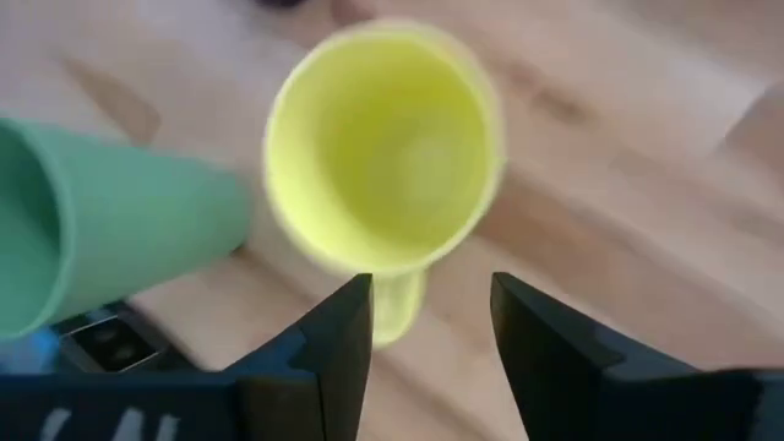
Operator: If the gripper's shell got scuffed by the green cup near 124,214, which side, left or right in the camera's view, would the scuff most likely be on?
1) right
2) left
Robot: 2
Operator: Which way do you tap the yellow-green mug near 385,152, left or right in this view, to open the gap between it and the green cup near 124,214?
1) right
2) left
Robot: 1
